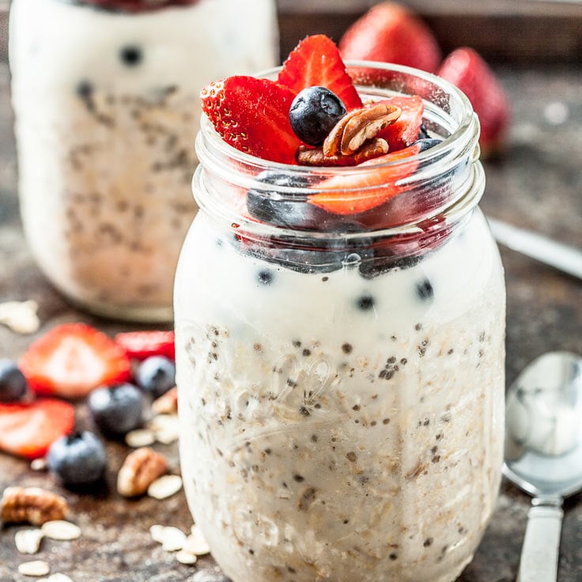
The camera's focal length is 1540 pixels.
Need the scattered oat flake at 61,530's length.
Answer:
Probably 1 centimeter.
What is the true length of the blueberry at 283,203, not its size in pixels?
Answer:
I'd say 2 centimeters.
Checking: how far is the whole strawberry at 480,95 from the scattered oat flake at 61,530?
Answer:
~26 centimeters
Can you estimate how long the whole strawberry at 480,95 is?
Answer:
About 4 centimeters, I think.
